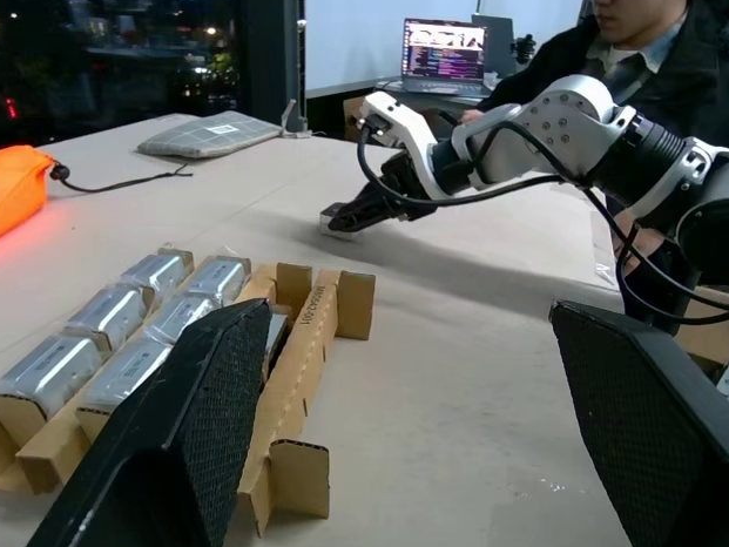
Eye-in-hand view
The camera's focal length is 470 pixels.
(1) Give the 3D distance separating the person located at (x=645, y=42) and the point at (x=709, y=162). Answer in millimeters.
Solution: ~770 millimeters
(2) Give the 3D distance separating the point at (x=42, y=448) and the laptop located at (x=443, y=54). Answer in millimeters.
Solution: ~1564 millimeters
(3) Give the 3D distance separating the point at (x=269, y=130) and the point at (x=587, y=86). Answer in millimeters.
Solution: ~555 millimeters
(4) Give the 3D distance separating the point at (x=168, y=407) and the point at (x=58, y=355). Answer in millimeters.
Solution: ~207 millimeters
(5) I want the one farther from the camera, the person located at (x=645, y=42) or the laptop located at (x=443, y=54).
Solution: the laptop
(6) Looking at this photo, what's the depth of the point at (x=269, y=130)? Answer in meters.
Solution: ~0.761 meters
